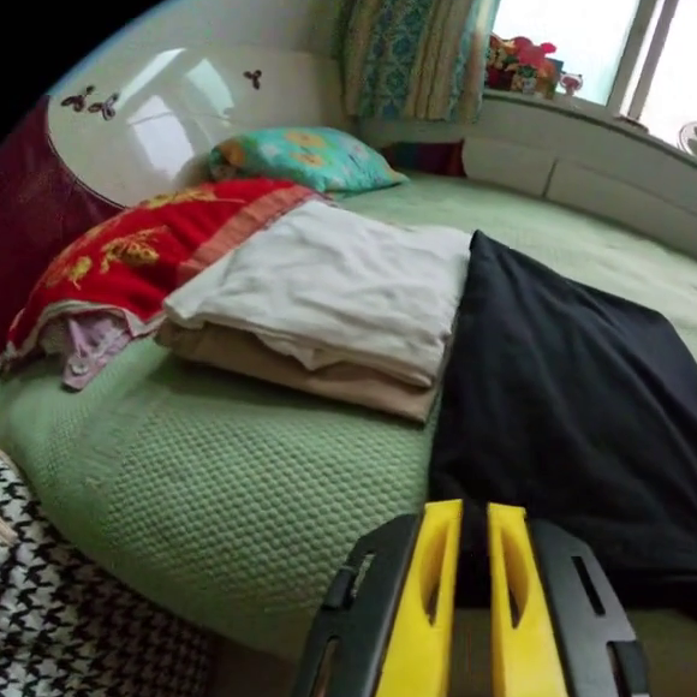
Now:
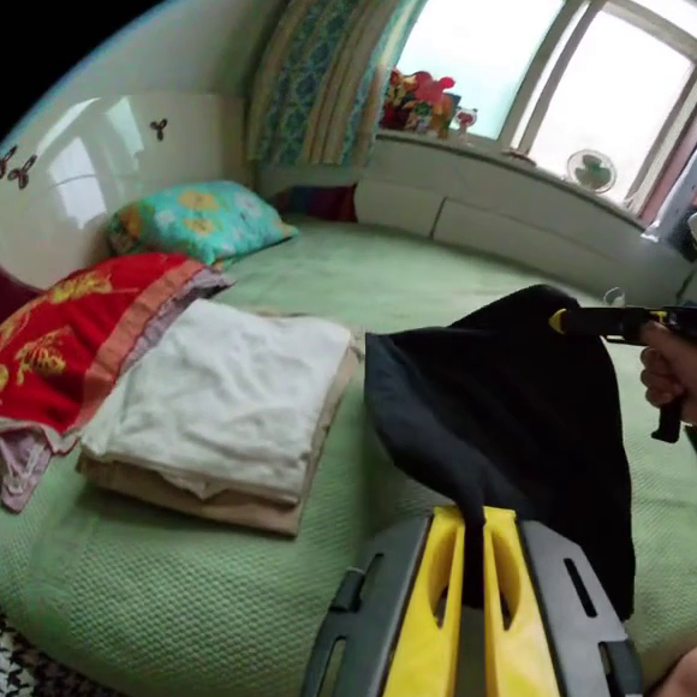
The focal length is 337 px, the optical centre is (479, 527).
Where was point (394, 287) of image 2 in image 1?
[518, 226]
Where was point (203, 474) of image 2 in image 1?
[315, 339]
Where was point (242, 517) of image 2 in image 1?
[358, 395]
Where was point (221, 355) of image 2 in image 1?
[343, 239]
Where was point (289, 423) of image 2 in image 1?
[426, 300]
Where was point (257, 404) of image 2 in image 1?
[387, 280]
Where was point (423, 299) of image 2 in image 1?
[550, 239]
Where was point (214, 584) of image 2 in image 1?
[308, 467]
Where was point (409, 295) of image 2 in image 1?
[534, 233]
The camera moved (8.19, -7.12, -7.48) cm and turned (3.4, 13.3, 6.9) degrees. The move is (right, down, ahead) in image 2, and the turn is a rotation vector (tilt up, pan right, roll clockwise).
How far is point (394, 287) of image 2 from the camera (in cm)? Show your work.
Same point in image 1: (518, 226)
Lens distortion: too large to triangulate
Depth ≈ 77.1 cm
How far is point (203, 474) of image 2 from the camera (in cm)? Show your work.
Same point in image 1: (315, 339)
Lens distortion: too large to triangulate
Depth ≈ 29.0 cm
